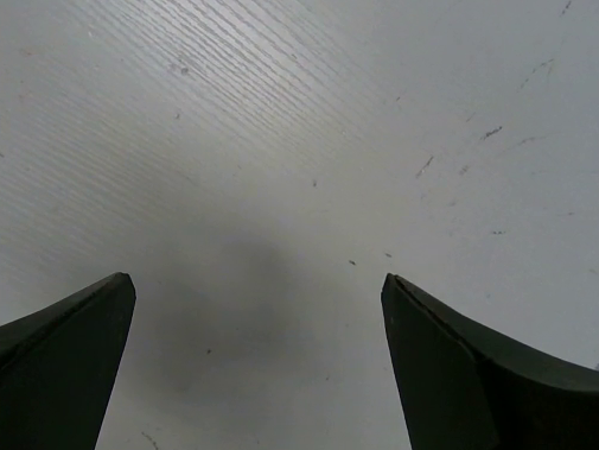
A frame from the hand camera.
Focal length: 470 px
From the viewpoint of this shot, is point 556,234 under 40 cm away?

yes

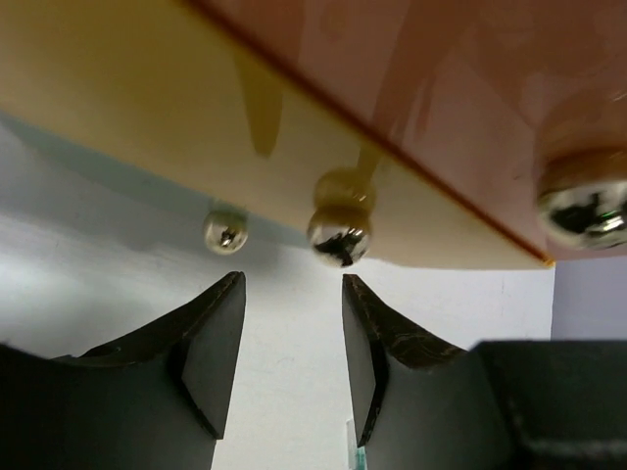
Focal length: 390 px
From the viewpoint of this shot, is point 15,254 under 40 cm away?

yes

